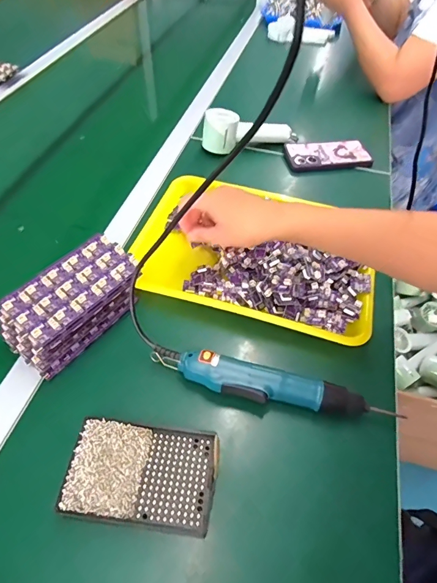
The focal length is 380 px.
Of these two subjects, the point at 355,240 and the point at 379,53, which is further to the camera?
the point at 379,53

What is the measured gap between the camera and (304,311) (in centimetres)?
48.9

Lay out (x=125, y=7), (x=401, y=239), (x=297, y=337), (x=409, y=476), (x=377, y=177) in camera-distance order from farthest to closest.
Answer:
(x=125, y=7) > (x=409, y=476) > (x=377, y=177) > (x=297, y=337) > (x=401, y=239)

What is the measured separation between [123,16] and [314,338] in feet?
4.66

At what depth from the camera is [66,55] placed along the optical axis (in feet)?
3.95

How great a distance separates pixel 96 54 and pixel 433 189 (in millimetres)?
1198

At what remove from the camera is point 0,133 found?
93.7 centimetres

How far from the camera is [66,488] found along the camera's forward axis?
1.130 feet

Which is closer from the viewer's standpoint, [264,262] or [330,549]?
[330,549]

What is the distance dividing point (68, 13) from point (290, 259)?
1391 mm

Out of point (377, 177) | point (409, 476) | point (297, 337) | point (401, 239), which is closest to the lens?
point (401, 239)

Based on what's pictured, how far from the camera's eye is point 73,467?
1.167 ft

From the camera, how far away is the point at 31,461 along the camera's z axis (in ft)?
1.38

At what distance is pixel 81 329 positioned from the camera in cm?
45.3

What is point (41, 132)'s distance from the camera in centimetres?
109.2

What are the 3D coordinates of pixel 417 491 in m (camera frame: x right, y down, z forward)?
(0.559, 0.560, 1.061)

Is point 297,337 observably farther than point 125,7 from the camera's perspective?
No

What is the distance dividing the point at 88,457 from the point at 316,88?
1060 mm

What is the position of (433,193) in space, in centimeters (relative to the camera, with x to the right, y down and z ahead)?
(59.5, -27.2, 104.7)

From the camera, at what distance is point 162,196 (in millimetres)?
626

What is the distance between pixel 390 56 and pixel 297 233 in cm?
67.8

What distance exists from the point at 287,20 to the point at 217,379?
110.9 cm

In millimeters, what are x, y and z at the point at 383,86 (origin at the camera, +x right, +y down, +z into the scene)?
(383, -477, 879)
